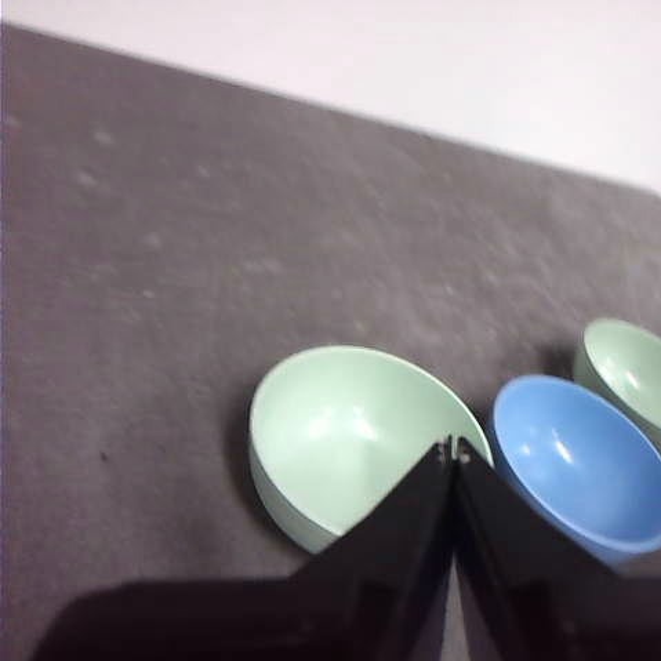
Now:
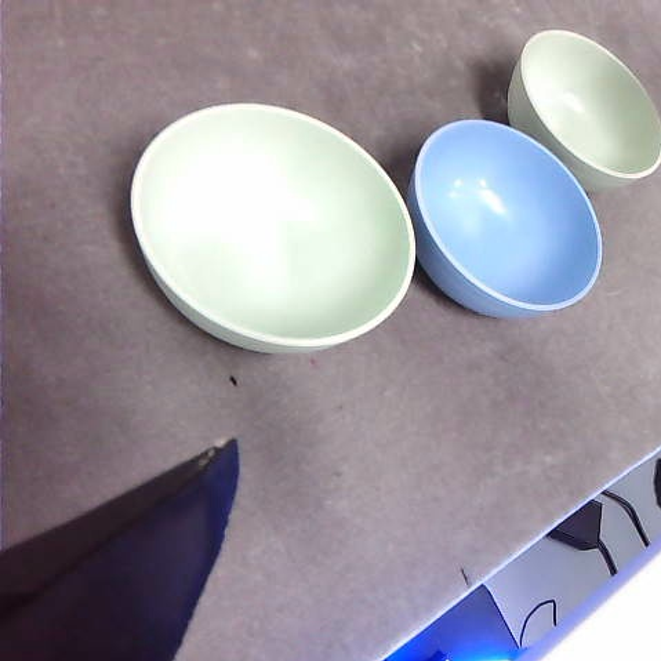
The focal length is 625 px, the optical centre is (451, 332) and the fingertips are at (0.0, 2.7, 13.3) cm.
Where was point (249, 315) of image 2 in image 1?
[334, 515]
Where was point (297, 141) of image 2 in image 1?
[391, 380]
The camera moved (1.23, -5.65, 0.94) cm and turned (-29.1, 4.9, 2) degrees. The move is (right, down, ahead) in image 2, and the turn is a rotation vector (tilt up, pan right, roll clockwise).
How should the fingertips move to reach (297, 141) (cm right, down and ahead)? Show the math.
Match in image 1: (391, 380)
Lens distortion: small
With the camera's turn undone = (391, 380) rotated by (29.1, -4.9, -2) degrees = (323, 46)
Shift in y = 46 - 141 = -95 px
Pixels from centre = 46 - 332 = -286 px
Depth = (focal length * move down - pixels from centre * move ahead) / shift = (625 * (-5.65) - (-286) * 0.94) / (-95) = (-3531.25 - (-268.84)) / (-95) = -3262.41 / (-95) = 34.3 cm
Right of the camera = (x - centre x) * depth / focal length = (297 - 451) * 34.3 / 625 = -8.5 cm
Down from the camera = (y - centre y) * depth / focal length = (141 - 332) * 34.3 / 625 = -10.5 cm
Offset = (right, down, depth) - fingertips = (-8.5, -10.5, 34.3) - (0.0, 2.7, 13.3) = (-8.5, -13.2, 21.0) cm
Would closing now pinch that exact spot? no
